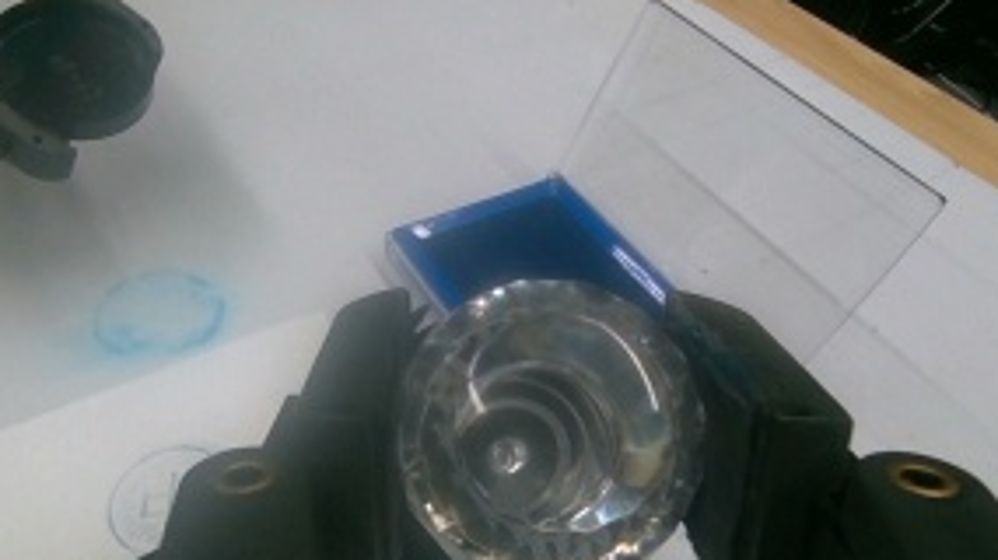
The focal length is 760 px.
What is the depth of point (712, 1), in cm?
53.8
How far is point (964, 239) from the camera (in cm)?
36.0
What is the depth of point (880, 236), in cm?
25.0
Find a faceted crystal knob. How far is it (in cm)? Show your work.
Pixel: (551, 418)
Opposite edges: (400, 435), (698, 435)
Size in the image = 698 - 400 = 298 px
Physical size ≈ 3.3 cm
Distance from the camera = focal length * physical size / size in the image = 760 * 3.3 / 298 = 8.4 cm
